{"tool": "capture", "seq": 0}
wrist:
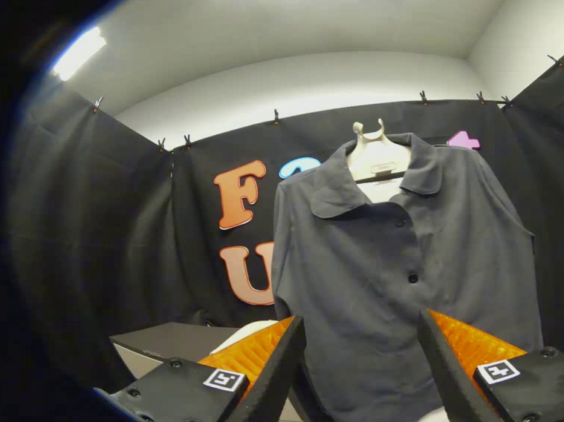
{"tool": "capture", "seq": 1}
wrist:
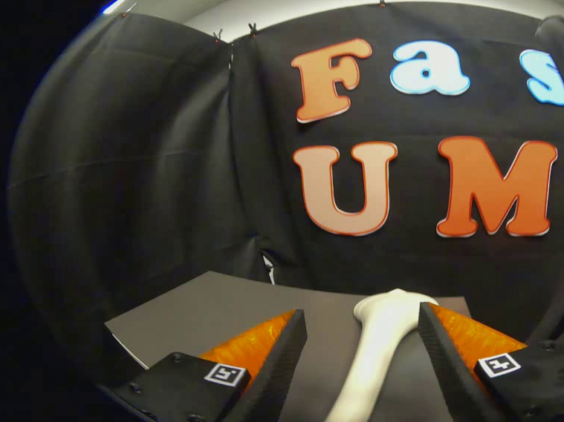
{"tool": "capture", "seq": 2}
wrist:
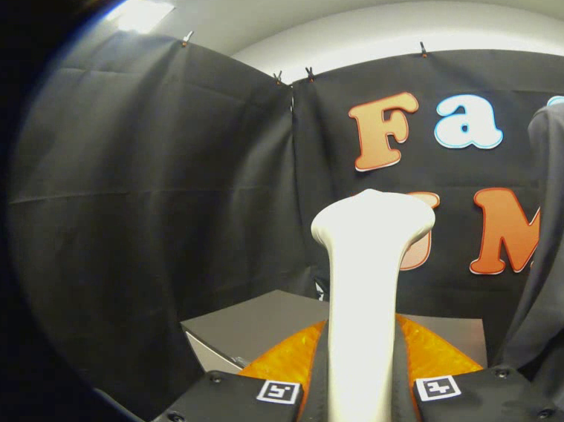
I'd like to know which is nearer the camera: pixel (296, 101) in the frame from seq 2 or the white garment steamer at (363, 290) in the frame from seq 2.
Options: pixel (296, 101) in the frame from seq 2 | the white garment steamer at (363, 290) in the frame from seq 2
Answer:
the white garment steamer at (363, 290) in the frame from seq 2
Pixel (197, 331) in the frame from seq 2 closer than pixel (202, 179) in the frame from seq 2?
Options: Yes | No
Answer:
Yes
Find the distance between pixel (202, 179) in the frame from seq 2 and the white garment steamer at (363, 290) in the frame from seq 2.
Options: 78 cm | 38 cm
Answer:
78 cm
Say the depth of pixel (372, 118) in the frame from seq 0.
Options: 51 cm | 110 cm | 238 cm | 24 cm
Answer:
110 cm
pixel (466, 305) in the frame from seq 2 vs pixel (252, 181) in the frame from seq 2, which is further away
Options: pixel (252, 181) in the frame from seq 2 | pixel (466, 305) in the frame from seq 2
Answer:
pixel (252, 181) in the frame from seq 2
